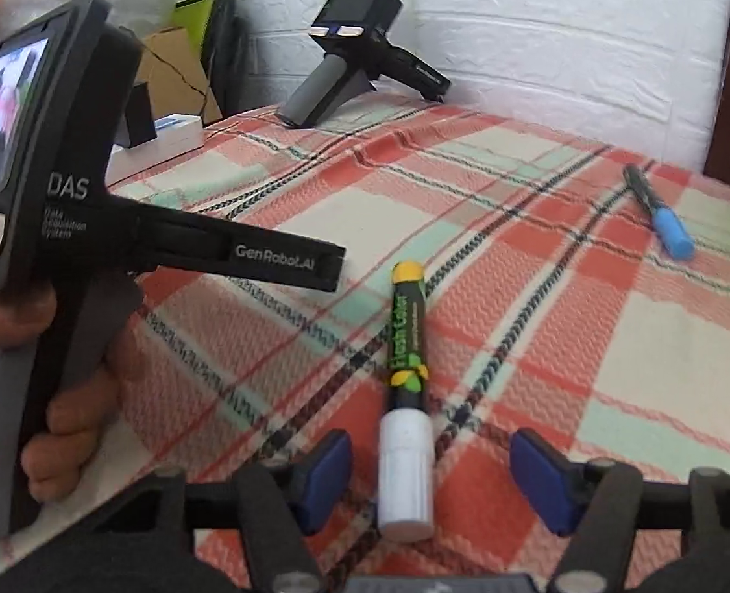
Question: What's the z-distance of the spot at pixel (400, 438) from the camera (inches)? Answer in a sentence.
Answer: The spot at pixel (400, 438) sits about 5.7 in away.

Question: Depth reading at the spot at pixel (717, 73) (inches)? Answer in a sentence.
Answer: The spot at pixel (717, 73) sits about 13.1 in away.

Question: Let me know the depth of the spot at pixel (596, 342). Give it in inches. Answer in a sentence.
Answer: It's 7.5 in away.

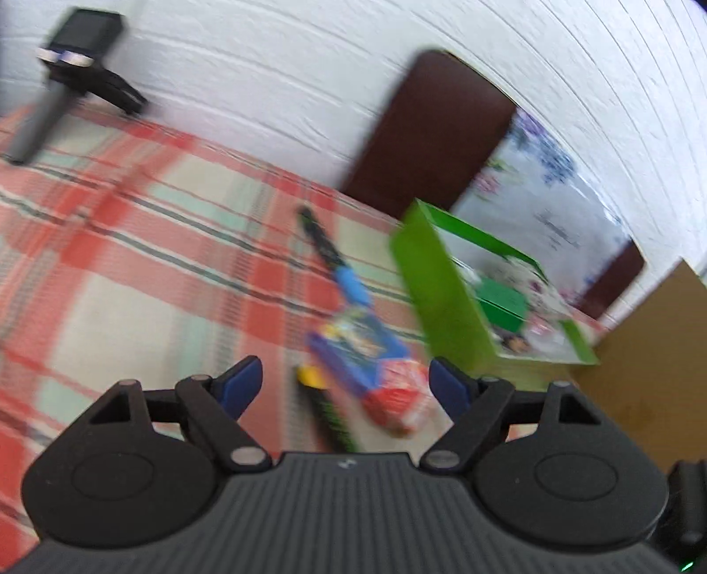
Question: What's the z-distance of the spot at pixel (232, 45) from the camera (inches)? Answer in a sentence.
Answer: The spot at pixel (232, 45) sits about 11.5 in away.

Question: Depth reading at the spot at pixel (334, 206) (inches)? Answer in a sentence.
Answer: The spot at pixel (334, 206) sits about 15.1 in away.

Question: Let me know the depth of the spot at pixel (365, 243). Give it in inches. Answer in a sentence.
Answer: It's 14.1 in away.

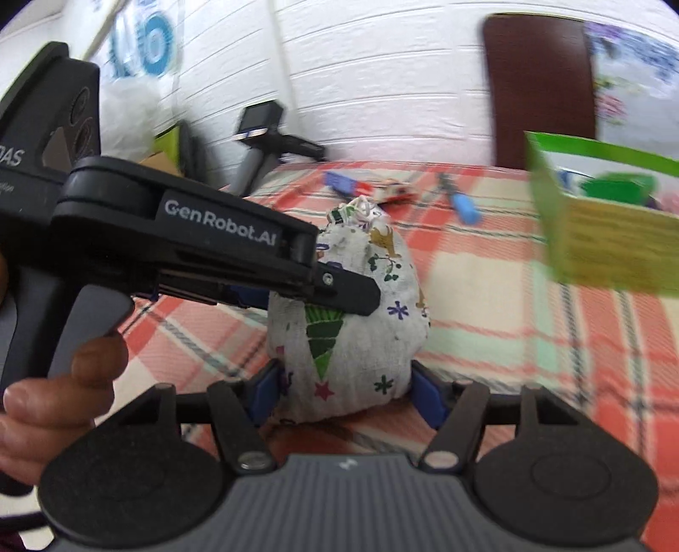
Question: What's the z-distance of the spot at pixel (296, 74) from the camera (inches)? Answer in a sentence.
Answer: The spot at pixel (296, 74) sits about 19.4 in away.

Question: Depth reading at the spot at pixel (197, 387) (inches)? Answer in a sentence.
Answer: The spot at pixel (197, 387) sits about 7.4 in away.

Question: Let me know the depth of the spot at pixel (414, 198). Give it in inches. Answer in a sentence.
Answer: It's 13.4 in away.

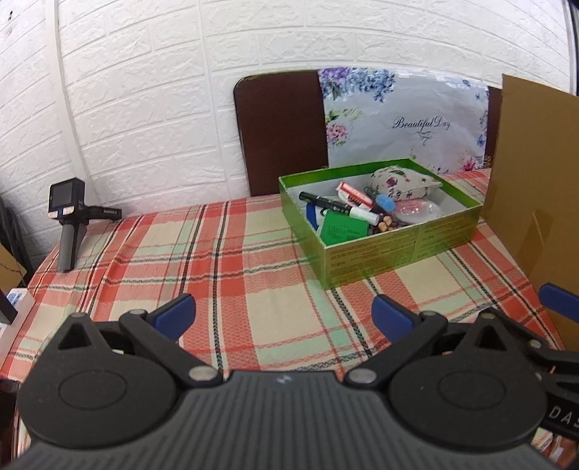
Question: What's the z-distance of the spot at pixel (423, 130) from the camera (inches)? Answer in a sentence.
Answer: The spot at pixel (423, 130) sits about 19.4 in away.

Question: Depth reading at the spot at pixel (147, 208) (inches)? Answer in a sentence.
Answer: The spot at pixel (147, 208) sits about 20.9 in away.

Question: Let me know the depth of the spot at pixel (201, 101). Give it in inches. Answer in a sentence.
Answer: It's 17.1 in away.

